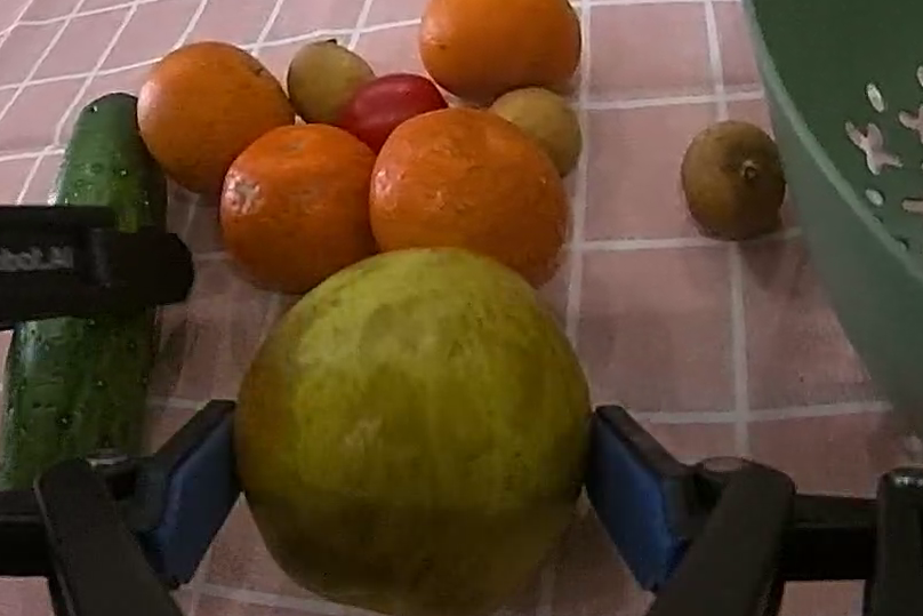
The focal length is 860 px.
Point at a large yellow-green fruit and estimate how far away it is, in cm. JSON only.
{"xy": [415, 408], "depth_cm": 10.6}
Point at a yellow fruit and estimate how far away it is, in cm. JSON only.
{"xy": [542, 114], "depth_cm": 21.0}
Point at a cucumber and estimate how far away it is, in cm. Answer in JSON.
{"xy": [78, 377], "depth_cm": 18.6}
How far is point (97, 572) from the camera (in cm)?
6.9
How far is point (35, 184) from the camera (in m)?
0.286
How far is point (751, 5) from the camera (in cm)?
12.6
